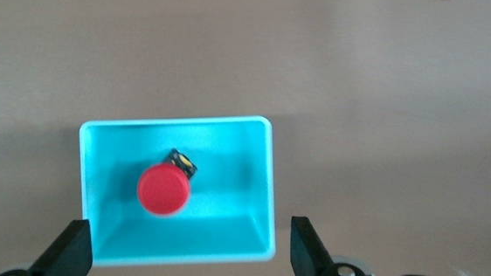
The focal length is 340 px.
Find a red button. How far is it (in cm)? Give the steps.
Pixel: (163, 188)
Opposite edges: (151, 166), (185, 204)
Apparent size = sqrt((185 - 151)**2 + (204 - 166)**2) = 51 px
True size ~ 3.7 cm
Depth = focal length * true size / apparent size = 340 * 3.7 / 51 = 24.7 cm
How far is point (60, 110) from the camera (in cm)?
32.2
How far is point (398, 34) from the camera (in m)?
0.328
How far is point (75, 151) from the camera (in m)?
0.322
